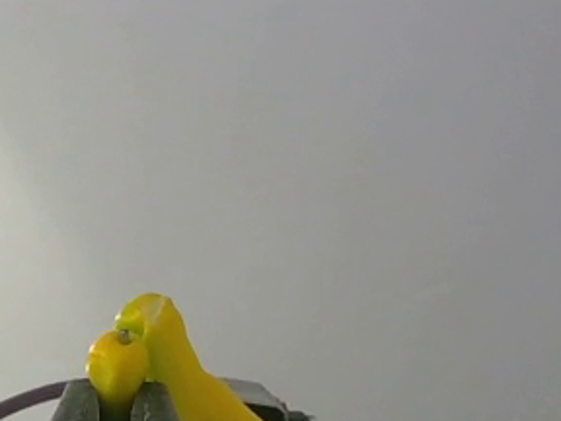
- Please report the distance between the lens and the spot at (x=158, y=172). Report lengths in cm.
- 72.7cm
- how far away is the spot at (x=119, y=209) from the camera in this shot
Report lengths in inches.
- 28.5in
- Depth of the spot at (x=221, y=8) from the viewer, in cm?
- 76.7cm
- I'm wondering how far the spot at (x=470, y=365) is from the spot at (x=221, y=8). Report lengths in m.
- 0.408m
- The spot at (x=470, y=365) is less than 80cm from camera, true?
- yes
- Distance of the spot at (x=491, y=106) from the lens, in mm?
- 668mm
